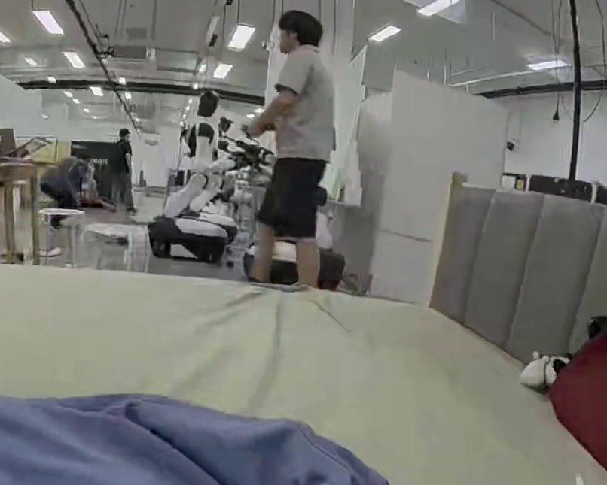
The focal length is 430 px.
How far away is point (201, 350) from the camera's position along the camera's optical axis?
1.767 feet

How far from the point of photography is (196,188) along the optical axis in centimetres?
372.7

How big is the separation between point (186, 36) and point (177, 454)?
7936 millimetres

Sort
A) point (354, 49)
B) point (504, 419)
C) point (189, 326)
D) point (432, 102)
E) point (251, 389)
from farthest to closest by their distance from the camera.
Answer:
point (354, 49) → point (432, 102) → point (189, 326) → point (504, 419) → point (251, 389)

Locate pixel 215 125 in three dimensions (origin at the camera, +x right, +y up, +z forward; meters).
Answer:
(-0.753, 1.108, 3.925)

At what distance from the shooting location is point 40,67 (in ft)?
20.723

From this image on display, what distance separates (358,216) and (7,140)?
2626 mm

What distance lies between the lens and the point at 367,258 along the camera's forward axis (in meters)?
3.334

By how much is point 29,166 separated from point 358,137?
275.4cm

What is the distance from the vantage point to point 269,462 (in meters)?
0.277

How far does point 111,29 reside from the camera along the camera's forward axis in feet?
21.439

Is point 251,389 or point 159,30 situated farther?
point 159,30

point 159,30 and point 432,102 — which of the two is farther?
point 159,30

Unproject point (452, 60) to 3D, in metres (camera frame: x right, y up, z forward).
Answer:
(2.760, 3.228, 7.178)

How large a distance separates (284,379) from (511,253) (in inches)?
25.96

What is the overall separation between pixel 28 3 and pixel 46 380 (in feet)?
24.334

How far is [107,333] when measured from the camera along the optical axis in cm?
53.0

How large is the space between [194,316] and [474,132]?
312.4 centimetres

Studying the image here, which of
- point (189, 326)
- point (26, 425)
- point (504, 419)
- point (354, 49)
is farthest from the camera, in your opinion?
point (354, 49)

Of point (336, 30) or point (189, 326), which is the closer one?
point (189, 326)

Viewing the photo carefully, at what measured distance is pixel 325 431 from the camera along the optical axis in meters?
0.403

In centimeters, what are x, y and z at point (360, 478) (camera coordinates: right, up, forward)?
(5.3, -17.1, 29.3)

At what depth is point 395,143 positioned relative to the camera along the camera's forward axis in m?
3.164
